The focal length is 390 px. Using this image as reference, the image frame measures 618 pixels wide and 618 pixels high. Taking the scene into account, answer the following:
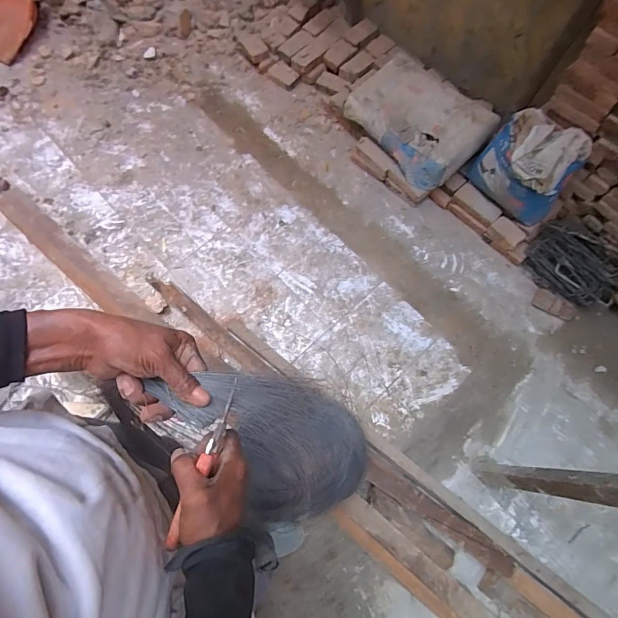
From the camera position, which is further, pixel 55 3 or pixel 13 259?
pixel 55 3

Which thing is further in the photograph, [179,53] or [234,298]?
[179,53]

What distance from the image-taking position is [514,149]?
125.3 cm

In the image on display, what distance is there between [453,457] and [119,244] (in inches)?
56.58

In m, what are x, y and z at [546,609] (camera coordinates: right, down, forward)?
(0.682, 0.863, 1.115)

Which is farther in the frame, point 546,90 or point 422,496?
point 546,90

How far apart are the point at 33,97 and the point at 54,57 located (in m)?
0.26

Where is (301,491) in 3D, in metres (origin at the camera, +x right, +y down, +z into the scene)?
(-0.020, 0.516, 1.098)

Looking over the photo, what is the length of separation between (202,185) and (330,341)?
2.721 ft

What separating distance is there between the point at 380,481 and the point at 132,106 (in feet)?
5.98

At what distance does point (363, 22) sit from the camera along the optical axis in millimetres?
1734

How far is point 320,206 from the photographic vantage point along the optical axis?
5.175 ft

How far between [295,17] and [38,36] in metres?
1.30

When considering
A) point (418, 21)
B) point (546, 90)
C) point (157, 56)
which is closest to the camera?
point (546, 90)

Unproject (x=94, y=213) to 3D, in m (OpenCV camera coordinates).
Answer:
(-0.857, -0.382, 1.553)

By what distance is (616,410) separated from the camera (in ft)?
4.44

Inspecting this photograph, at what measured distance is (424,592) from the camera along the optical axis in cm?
114.0

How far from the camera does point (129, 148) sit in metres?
1.65

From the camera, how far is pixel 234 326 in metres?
1.42

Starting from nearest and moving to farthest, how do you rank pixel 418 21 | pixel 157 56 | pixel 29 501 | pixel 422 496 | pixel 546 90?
pixel 29 501 → pixel 422 496 → pixel 546 90 → pixel 418 21 → pixel 157 56

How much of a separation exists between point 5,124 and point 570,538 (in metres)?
2.66

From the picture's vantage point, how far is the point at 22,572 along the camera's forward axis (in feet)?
0.81

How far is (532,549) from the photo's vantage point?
1.21 metres
